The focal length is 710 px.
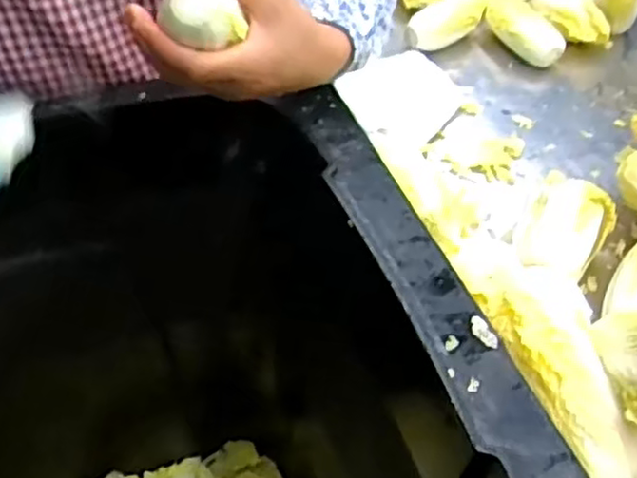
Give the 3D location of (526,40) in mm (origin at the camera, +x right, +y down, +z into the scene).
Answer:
(251, -239, 851)

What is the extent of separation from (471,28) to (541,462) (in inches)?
25.56

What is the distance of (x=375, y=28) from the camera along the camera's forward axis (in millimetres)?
566

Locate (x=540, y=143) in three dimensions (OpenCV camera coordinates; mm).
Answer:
(249, -107, 787)

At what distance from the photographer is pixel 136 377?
2.755 feet

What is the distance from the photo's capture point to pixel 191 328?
77.8 cm

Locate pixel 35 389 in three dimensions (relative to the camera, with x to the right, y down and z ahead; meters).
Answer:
(-0.309, 0.165, 0.785)

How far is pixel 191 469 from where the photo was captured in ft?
3.13

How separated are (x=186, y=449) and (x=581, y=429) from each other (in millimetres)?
642

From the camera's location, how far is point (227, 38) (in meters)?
0.46

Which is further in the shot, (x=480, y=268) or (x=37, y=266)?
(x=37, y=266)

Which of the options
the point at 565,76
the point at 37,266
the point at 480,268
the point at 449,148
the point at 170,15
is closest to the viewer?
the point at 170,15

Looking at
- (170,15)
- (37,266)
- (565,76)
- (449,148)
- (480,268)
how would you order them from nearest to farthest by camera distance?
1. (170,15)
2. (480,268)
3. (37,266)
4. (449,148)
5. (565,76)

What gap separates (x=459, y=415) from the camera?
0.40 meters

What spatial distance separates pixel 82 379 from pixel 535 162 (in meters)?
0.56

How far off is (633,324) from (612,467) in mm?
96

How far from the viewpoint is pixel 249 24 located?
1.546 feet

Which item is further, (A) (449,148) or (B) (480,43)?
(B) (480,43)

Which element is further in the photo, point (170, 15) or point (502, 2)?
point (502, 2)

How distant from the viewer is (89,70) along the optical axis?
0.58 m

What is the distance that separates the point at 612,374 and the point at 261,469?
607mm

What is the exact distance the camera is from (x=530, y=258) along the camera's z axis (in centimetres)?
61.4

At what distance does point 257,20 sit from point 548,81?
51.5 cm
